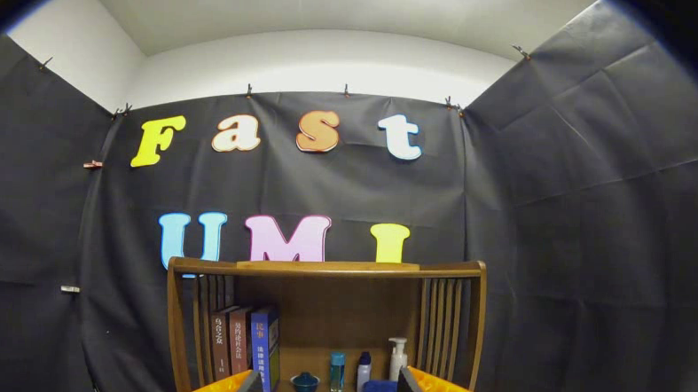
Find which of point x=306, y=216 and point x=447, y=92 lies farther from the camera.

point x=447, y=92

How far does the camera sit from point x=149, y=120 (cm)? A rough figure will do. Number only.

118

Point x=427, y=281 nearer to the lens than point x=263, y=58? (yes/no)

Yes

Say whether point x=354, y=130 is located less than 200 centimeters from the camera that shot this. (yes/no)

Yes

